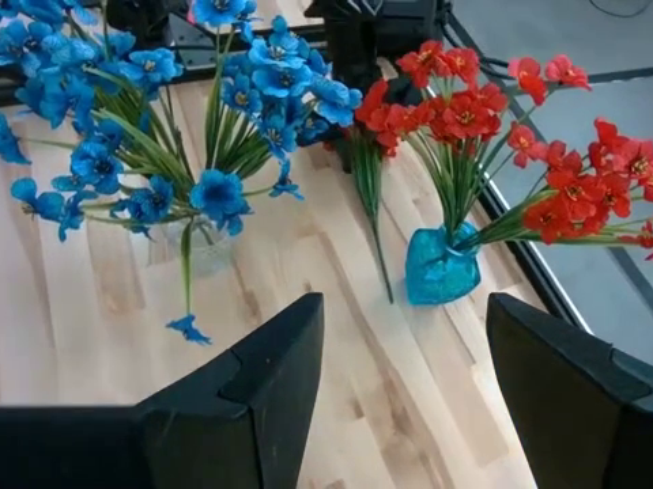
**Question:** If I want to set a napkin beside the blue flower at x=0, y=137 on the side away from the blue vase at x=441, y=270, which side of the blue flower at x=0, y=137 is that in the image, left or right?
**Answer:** Left

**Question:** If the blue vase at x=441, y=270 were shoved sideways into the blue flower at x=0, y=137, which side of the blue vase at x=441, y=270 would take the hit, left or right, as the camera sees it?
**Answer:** Left

